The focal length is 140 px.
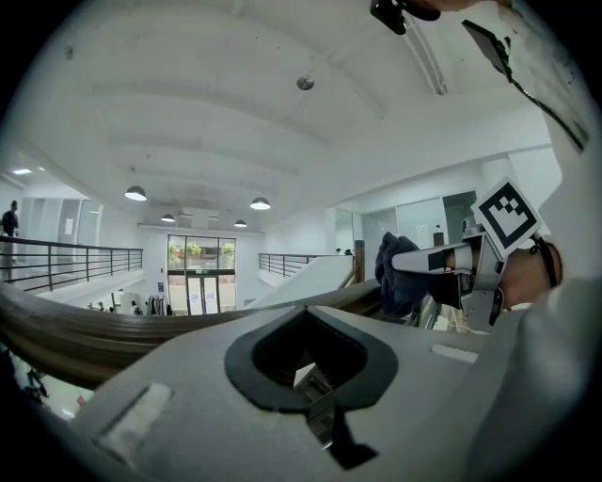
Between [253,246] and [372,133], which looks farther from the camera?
[253,246]

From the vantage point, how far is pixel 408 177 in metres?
1.746

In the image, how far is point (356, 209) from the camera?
4.218 meters

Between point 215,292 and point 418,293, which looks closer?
point 418,293

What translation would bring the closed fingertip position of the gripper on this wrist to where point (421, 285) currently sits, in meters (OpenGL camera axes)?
(0.148, -0.010, -0.040)

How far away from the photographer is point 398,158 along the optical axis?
1.840m

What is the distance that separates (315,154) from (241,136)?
181.8 centimetres

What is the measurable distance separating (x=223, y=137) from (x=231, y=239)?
17.122 feet

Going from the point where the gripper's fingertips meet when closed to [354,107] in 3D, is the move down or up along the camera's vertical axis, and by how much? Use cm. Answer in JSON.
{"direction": "up", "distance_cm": 232.8}

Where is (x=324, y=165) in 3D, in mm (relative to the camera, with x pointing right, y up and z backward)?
(511, 1729, -3204)

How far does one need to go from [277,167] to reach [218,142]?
65.40 inches

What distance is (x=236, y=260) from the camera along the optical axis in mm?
6740

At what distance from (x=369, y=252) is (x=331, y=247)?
5.151ft

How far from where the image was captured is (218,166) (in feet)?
10.979

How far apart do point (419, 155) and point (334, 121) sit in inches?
66.74

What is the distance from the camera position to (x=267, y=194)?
16.258 ft

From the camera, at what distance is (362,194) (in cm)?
246.9

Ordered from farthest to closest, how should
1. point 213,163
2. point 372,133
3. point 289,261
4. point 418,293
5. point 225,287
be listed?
point 225,287
point 289,261
point 213,163
point 372,133
point 418,293

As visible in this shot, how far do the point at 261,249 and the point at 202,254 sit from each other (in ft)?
9.600

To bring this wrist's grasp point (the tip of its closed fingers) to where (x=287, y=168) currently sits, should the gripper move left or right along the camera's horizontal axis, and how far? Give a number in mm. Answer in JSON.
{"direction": "left", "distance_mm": 448}

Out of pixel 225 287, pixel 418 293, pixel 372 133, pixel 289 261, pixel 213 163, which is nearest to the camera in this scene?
pixel 418 293

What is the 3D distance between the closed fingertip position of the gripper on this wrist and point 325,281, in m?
2.097

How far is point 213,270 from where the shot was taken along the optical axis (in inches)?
242.39

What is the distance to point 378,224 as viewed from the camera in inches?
160.71

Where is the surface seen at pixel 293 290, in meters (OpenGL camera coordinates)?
(-0.126, -0.691, -1.776)

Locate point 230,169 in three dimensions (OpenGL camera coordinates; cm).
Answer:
(-204.0, 190.9, -359.3)

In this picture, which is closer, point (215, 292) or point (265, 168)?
point (265, 168)
